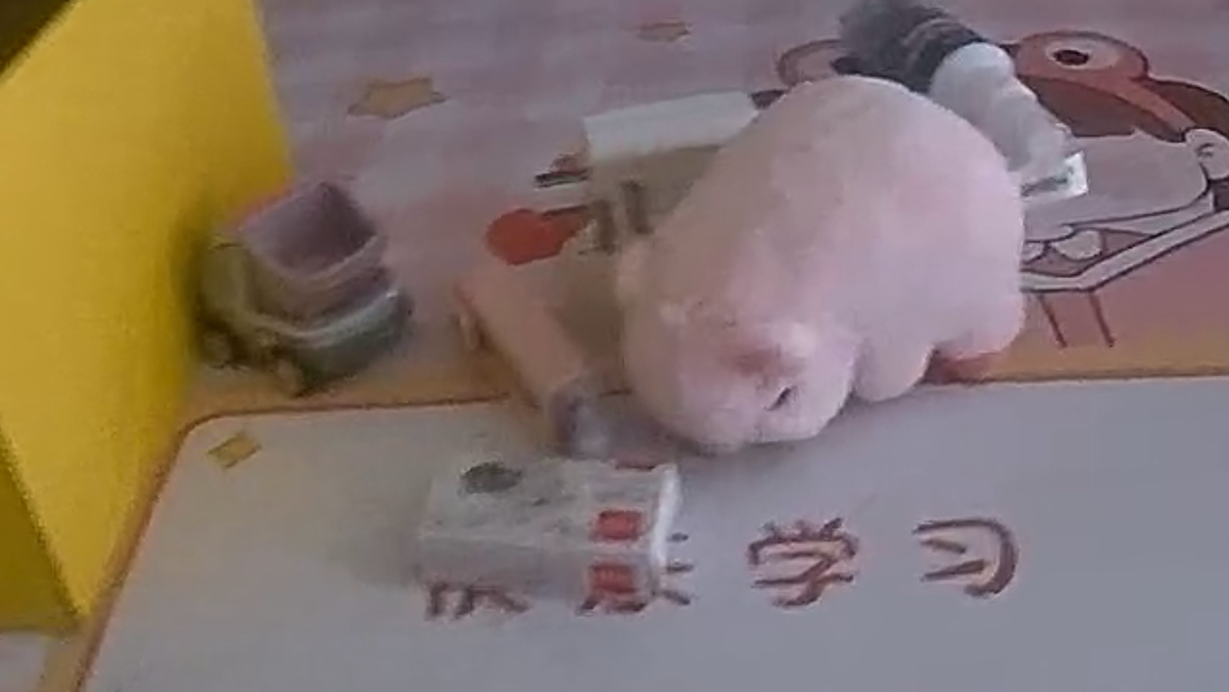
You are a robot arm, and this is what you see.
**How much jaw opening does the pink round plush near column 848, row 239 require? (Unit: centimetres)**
Probably around 7 centimetres.

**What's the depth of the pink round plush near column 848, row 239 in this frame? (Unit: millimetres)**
Close to 323 millimetres.

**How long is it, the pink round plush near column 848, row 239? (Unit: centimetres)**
About 10 centimetres, I think.

